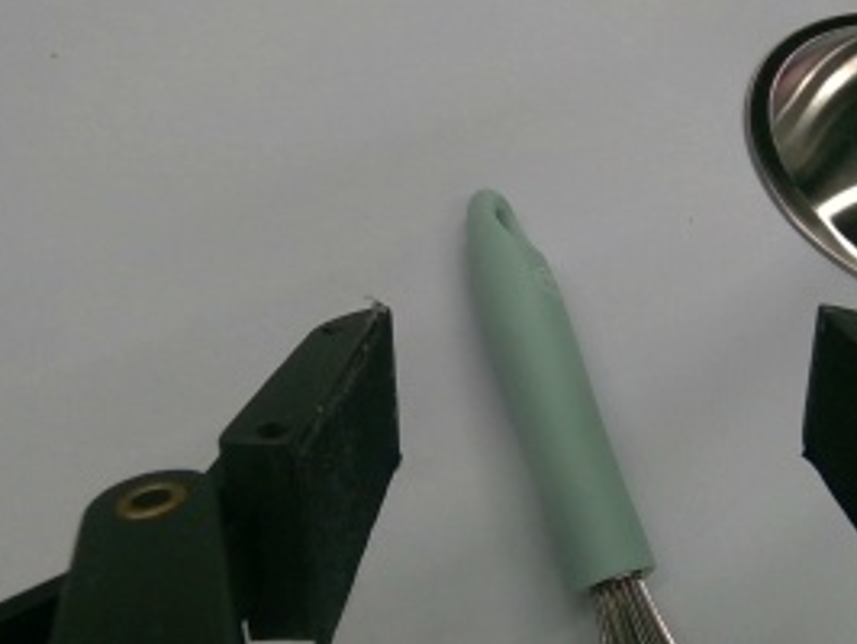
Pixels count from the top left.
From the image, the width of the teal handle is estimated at 2.2 cm.
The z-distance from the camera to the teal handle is 19.1 cm.
